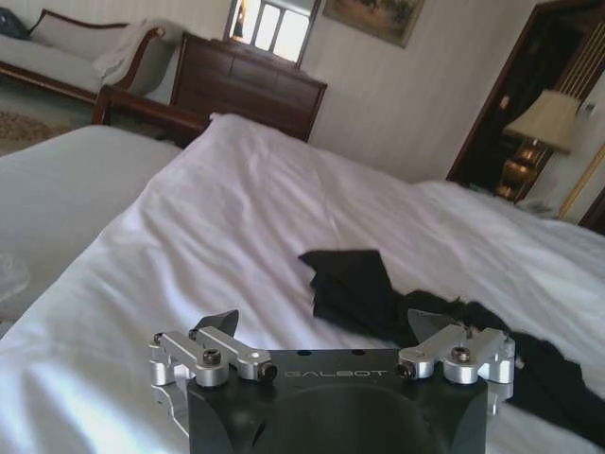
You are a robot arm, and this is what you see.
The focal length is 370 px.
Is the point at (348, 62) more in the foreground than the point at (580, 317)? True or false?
false

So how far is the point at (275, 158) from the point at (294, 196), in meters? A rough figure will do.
Looks like 0.3 meters.

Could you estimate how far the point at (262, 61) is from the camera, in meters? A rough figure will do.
Approximately 2.9 meters.

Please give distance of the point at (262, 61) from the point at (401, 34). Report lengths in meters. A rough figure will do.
The distance is about 1.3 meters.

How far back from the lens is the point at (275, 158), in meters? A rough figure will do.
1.2 meters from the camera.

